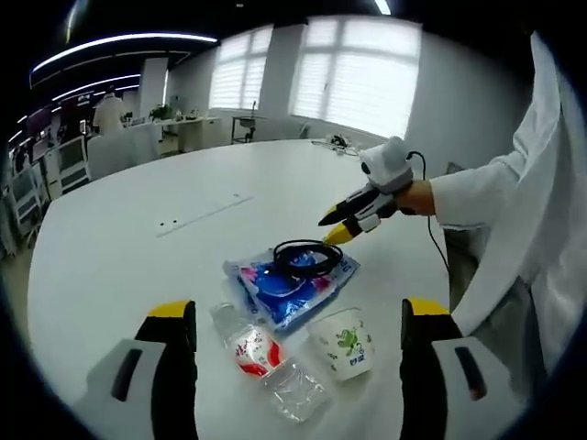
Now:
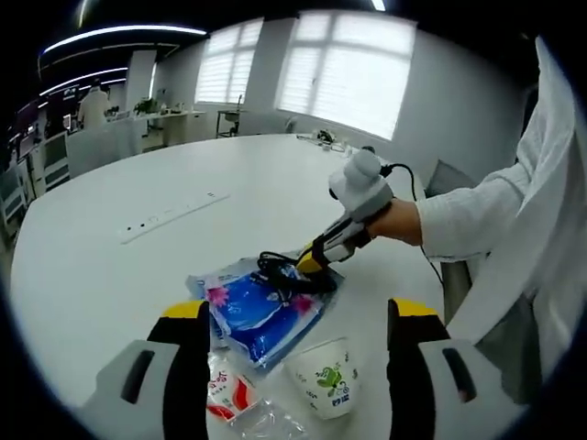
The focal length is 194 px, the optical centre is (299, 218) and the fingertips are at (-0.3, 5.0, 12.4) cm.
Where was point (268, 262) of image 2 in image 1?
[293, 249]
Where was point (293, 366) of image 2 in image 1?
[316, 332]
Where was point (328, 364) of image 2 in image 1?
[346, 327]
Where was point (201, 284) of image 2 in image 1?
[235, 269]
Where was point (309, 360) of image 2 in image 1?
[329, 328]
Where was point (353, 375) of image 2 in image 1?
[367, 339]
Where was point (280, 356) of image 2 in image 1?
[303, 319]
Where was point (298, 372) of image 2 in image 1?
[321, 336]
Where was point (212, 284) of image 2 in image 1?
[244, 265]
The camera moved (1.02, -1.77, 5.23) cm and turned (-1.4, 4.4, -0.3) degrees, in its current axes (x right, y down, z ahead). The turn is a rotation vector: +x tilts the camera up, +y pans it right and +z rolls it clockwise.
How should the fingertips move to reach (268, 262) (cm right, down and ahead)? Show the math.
Match in image 1: (293, 249)
Lens distortion: small
Corrected for the turn = (293, 249) rotated by (1.4, -4.4, 0.3) degrees = (278, 244)
Shift in y = 244 − 262 = -18 px
Pixels from centre = 244 − 218 = 26 px
Depth = (focal length × move down − pixels from centre × move ahead) ÷ shift = (194 × (-1.77) − 26 × 5.23) ÷ (-18) = (-343.38 − 135.98) ÷ (-18) = -479.36 ÷ (-18) = 26.6 cm
Right of the camera ≈ -4.2 cm
Down from the camera ≈ 6.2 cm
From the fingertips = (right, down, depth) − fingertips = (-4.2, 6.2, 26.6) − (-0.3, 5.0, 12.4) = (-3.9, 1.2, 14.2) cm
Between the fingers? no
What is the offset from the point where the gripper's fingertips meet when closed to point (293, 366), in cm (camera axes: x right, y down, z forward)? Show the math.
Match in image 1: (316, 332)
Lens distortion: too large to triangulate
Depth ≈ 14.5 cm
Right of the camera ≈ -0.6 cm
Down from the camera ≈ 14.0 cm
From the fingertips = (right, down, depth) − fingertips = (-0.6, 14.0, 14.5) − (-0.3, 5.0, 12.4) = (-0.3, 9.0, 2.1) cm
Between the fingers? no
